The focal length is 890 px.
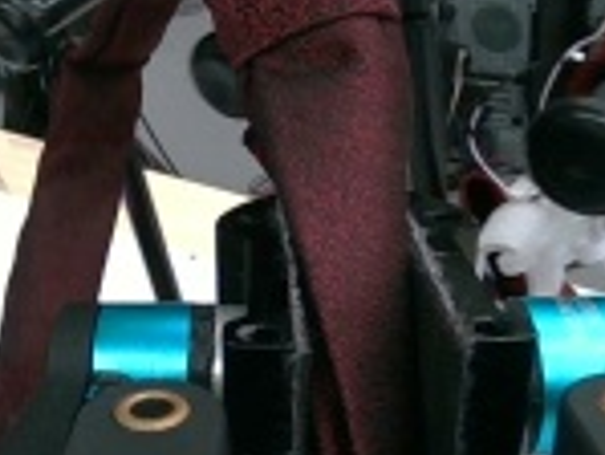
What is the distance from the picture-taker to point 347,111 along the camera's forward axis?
8.9 cm

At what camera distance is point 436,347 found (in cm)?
8.6

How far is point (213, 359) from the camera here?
0.272ft

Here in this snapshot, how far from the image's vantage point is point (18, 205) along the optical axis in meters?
0.44

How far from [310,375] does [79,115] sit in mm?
70

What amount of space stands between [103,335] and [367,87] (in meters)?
0.04

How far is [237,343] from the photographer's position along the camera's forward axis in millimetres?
82

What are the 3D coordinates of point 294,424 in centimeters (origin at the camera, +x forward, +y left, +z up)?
(8.2, 0.1, -1.8)

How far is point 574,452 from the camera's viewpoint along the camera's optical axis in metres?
0.07

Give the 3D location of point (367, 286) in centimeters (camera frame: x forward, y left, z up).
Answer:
(9.1, -0.6, -0.6)

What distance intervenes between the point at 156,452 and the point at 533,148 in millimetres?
53

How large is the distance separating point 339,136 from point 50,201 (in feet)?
0.21

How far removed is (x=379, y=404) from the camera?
0.09m

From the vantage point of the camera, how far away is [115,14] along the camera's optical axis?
121 millimetres

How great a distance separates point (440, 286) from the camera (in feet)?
0.29

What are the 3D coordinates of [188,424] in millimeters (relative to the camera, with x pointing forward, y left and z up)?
(67, 9, -15)

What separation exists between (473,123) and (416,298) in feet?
4.85
